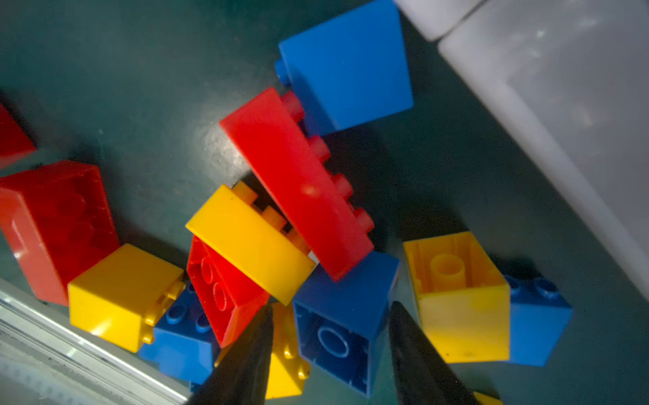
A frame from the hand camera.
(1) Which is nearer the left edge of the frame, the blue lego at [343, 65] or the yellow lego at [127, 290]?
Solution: the yellow lego
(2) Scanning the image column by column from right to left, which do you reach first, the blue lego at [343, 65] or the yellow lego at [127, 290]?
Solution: the blue lego
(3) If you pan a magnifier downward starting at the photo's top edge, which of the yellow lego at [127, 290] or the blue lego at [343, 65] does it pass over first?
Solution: the blue lego
